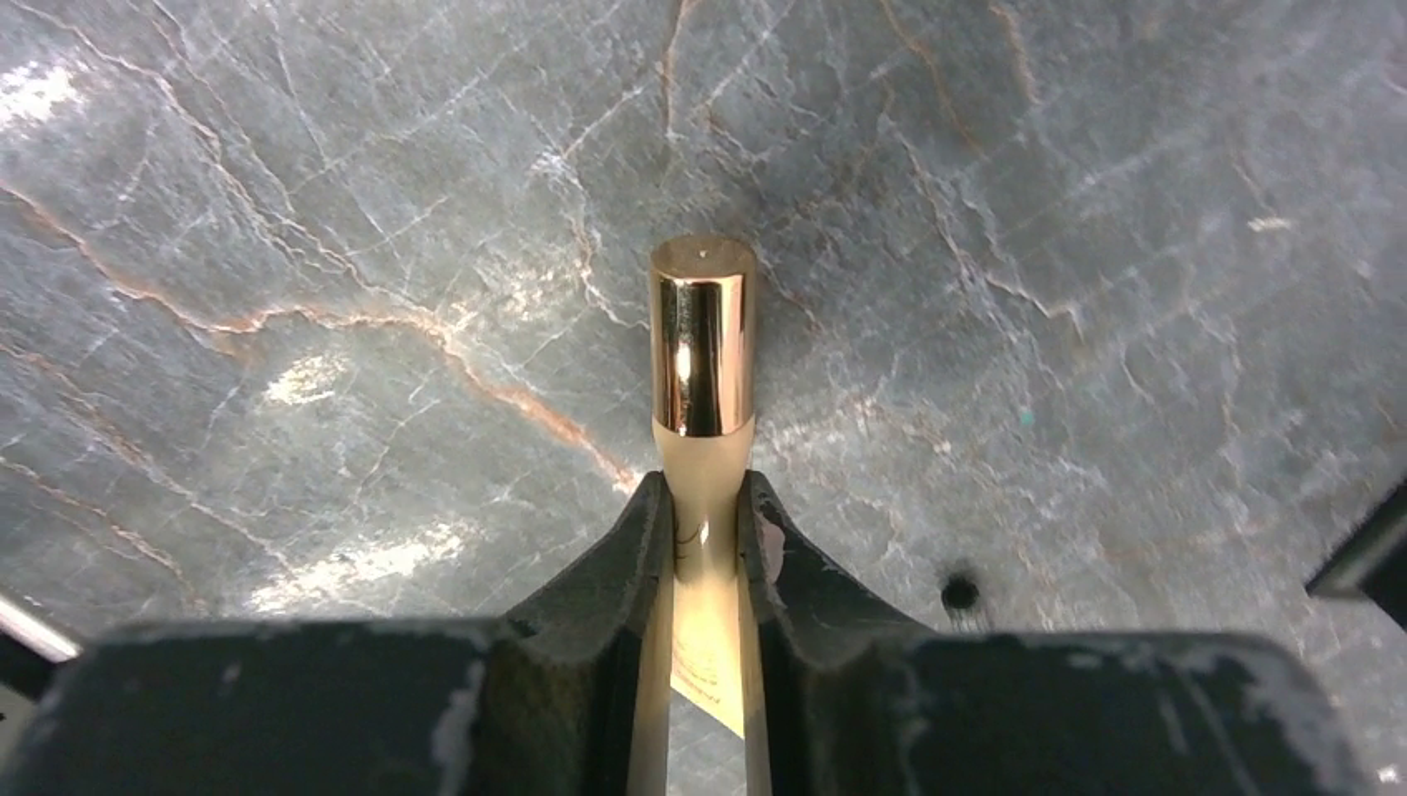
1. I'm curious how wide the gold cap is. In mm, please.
about 16 millimeters
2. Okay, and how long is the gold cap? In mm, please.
about 33 millimeters
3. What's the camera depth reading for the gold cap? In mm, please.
about 111 millimeters
